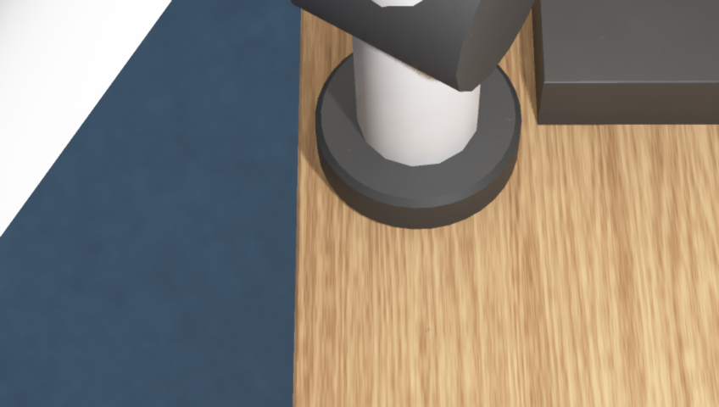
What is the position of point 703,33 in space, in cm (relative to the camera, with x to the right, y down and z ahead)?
(20.9, -10.3, 87.9)

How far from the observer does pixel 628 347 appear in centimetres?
83.5

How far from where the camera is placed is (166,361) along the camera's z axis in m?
1.813

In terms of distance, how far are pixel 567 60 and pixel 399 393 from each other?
0.224 meters

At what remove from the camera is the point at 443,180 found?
0.852 m

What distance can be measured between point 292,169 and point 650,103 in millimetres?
1090

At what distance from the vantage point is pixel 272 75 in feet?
6.606

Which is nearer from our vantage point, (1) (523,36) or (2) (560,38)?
(2) (560,38)

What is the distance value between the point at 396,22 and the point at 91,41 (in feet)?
0.997

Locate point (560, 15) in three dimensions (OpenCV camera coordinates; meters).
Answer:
(0.123, -0.115, 0.888)

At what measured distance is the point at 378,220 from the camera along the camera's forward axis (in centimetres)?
87.3

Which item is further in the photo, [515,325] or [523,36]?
[523,36]

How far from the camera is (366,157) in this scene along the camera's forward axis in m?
0.861

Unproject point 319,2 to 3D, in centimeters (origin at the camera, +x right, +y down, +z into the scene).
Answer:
(-2.1, -10.2, 73.7)

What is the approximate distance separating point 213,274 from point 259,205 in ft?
0.377

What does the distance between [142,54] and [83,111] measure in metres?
1.616

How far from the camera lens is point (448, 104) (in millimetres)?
805

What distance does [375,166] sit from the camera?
858 mm

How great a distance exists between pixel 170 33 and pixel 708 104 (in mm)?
1276

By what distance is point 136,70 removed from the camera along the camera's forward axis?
2.024m
